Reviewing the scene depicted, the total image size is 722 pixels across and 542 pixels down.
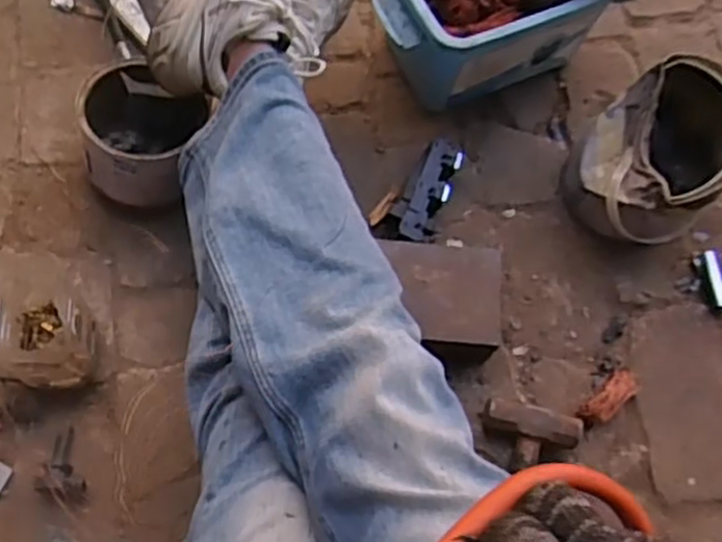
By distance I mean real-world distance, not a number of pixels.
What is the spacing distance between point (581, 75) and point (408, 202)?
0.292 metres

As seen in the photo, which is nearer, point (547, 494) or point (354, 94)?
point (547, 494)

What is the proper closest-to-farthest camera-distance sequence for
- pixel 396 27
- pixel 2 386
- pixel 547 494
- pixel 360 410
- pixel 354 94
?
pixel 547 494 → pixel 360 410 → pixel 2 386 → pixel 396 27 → pixel 354 94

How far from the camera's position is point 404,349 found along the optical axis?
56.9 centimetres

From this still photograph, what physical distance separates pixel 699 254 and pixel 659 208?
0.425ft

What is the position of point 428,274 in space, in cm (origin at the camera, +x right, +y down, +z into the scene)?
(7.1, 0.7, 83.2)

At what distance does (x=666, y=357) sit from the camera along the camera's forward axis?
0.873 m

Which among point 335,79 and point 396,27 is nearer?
point 396,27

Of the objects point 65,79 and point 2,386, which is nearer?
point 2,386

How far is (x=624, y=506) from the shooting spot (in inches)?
11.23

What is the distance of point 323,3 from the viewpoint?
82.7 centimetres

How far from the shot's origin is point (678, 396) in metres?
0.859

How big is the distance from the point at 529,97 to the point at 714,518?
0.538m

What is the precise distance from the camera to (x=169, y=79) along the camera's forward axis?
0.791m

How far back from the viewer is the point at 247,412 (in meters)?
0.622

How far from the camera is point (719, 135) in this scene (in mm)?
843

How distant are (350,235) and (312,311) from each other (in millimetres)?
88

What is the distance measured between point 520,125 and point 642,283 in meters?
0.244

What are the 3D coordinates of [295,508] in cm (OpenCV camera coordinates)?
(-5.2, 19.0, 56.4)

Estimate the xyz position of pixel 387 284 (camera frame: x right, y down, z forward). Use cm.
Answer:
(2.1, 1.4, 64.6)

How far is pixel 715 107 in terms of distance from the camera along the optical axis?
83.9cm

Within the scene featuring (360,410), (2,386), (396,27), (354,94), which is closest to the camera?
(360,410)

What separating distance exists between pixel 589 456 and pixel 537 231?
272 millimetres
